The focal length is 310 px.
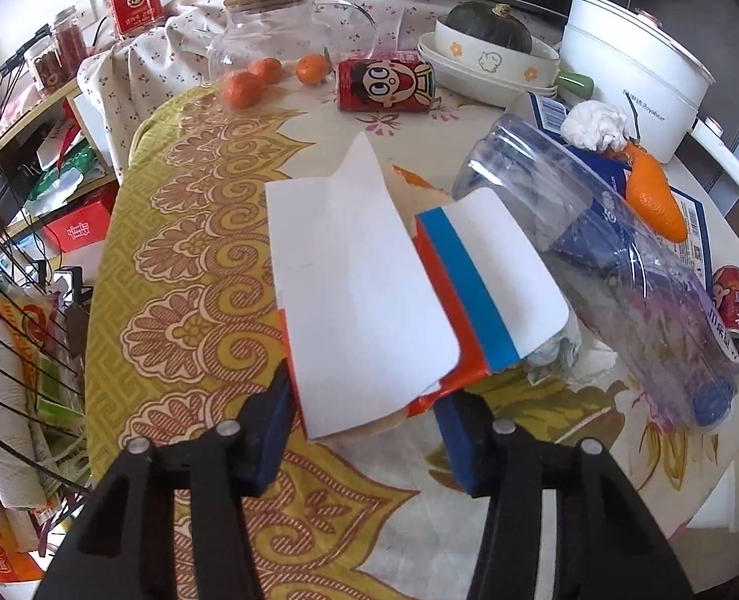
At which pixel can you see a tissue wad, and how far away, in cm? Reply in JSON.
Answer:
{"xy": [595, 127], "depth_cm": 14.4}

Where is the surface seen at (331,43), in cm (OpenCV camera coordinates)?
(-5.2, -35.5, 32.4)

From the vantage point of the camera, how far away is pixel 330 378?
0.323ft

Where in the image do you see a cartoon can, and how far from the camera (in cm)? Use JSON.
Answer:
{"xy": [386, 86], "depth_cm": 22.0}

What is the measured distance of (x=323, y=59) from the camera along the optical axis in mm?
264

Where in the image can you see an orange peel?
(651, 198)

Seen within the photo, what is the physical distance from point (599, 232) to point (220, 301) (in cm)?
18.2

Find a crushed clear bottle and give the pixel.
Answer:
(608, 254)

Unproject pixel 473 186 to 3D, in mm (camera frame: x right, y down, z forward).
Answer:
(46, -50, 128)

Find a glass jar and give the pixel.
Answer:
[286, 30]

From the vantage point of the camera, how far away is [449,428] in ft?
0.30

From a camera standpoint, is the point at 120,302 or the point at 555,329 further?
the point at 120,302

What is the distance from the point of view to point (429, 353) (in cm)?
9.2

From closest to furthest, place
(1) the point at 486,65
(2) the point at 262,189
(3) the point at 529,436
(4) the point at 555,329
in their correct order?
(3) the point at 529,436, (4) the point at 555,329, (2) the point at 262,189, (1) the point at 486,65

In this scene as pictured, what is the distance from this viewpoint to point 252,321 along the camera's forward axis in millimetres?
146

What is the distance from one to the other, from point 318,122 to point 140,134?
0.22m

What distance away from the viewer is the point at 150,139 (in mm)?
238

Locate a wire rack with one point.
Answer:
[11, 325]

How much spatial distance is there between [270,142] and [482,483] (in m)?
0.26

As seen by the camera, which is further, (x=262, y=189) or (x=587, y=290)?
(x=262, y=189)

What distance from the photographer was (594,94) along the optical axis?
0.24 meters

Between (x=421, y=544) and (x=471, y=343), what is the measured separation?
3.41 inches

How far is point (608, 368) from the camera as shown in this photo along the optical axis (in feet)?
0.36
